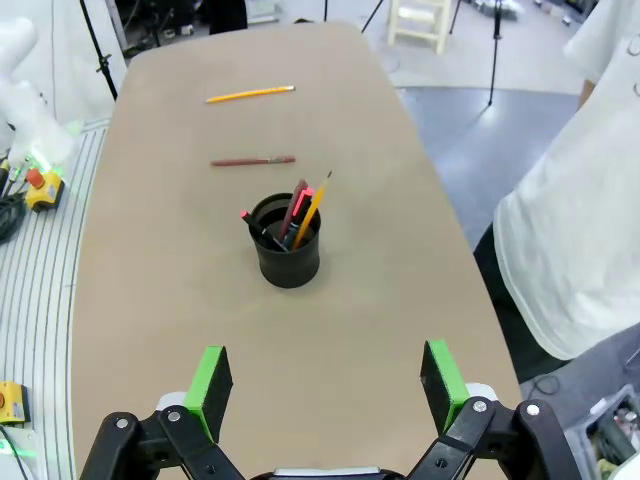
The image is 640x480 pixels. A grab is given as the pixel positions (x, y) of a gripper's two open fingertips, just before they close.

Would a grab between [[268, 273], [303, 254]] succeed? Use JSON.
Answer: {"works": false, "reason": "finger_hits_object"}

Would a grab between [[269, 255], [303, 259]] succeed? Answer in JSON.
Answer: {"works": false, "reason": "too_narrow"}

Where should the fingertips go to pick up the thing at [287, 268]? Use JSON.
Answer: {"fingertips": [[251, 254], [321, 261]]}

